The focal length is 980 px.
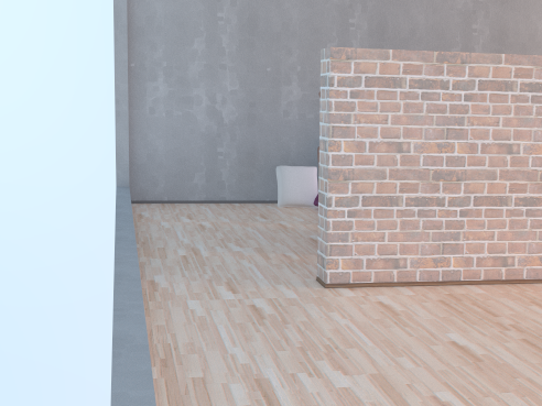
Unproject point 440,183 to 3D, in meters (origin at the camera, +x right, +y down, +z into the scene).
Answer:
(0.76, -0.09, 4.37)

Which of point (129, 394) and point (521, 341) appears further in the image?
point (521, 341)

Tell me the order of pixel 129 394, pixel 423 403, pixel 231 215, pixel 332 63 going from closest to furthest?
pixel 129 394 < pixel 423 403 < pixel 332 63 < pixel 231 215

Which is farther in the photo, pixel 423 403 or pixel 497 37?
pixel 497 37

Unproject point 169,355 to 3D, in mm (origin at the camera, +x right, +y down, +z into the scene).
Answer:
(-327, 494, 3175)

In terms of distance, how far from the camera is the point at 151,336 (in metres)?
3.44

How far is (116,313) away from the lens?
3.17 m

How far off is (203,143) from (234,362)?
16.0 feet

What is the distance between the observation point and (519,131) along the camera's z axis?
4406 mm

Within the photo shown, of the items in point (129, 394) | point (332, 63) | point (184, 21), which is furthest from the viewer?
point (184, 21)

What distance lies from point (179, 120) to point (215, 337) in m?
4.55

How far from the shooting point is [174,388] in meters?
2.81

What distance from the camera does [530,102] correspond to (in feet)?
14.4

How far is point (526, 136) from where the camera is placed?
14.5 feet

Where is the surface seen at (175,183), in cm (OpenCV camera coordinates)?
(-75, -15, 786)

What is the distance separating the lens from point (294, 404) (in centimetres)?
266

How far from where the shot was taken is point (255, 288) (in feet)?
14.2

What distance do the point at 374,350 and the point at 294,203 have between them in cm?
443

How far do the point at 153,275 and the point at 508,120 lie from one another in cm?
179

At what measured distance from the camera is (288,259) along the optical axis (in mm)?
5147

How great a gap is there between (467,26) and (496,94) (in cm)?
388

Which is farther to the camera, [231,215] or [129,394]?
[231,215]

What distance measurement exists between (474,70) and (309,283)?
3.99 ft
